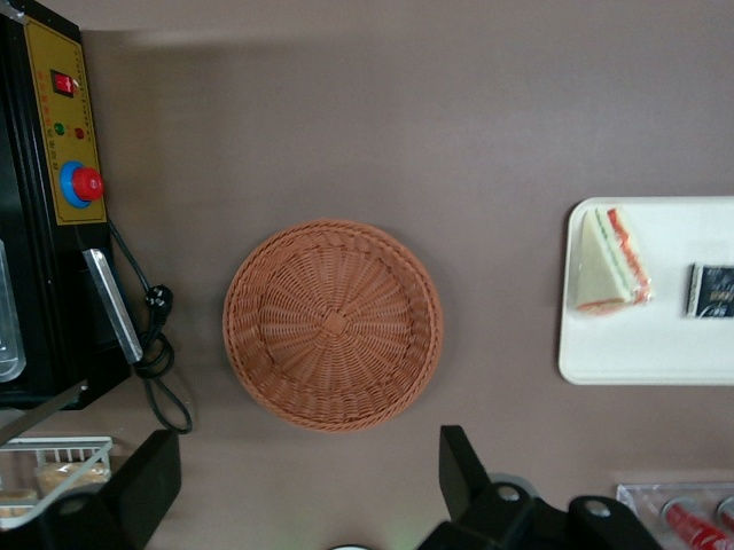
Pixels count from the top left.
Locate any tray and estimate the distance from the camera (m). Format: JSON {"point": [642, 344], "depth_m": 0.64}
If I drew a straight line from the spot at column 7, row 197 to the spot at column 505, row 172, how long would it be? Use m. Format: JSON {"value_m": 0.59}
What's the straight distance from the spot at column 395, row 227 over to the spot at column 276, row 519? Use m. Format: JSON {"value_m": 0.50}
